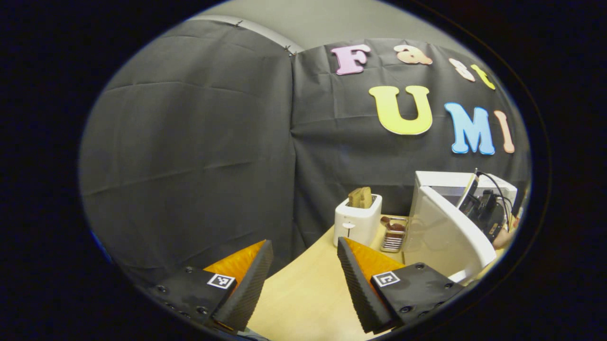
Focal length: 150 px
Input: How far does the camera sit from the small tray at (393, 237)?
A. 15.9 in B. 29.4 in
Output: A.
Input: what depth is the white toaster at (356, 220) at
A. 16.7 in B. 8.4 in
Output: A.
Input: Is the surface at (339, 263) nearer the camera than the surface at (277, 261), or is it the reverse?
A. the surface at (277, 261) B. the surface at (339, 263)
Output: B.
